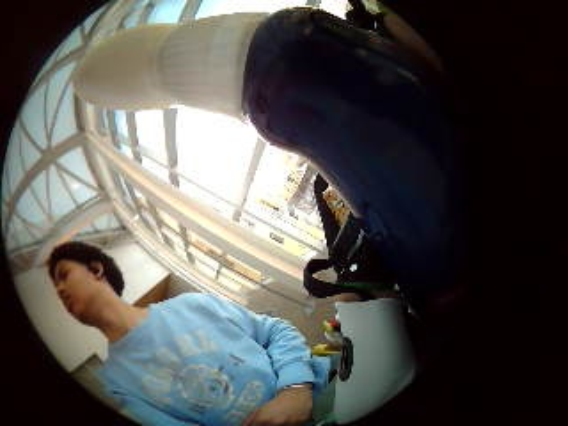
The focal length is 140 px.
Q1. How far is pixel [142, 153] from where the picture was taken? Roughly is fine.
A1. It's roughly 192 centimeters from the lens.

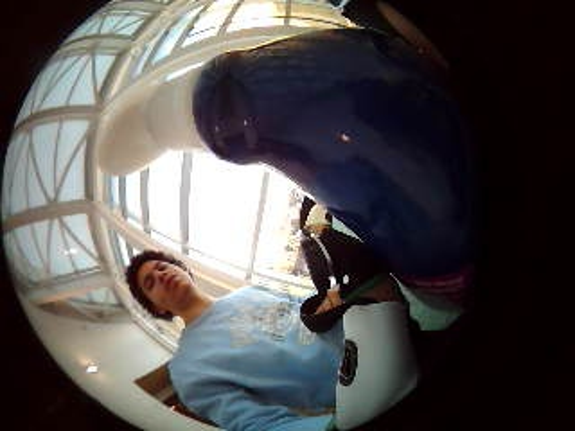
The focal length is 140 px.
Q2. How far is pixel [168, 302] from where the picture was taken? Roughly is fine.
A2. It's roughly 39 centimeters from the lens.

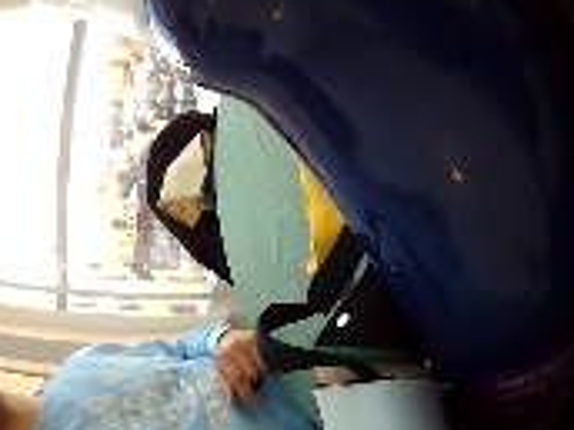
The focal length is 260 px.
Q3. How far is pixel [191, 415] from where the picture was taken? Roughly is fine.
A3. It's roughly 33 centimeters from the lens.

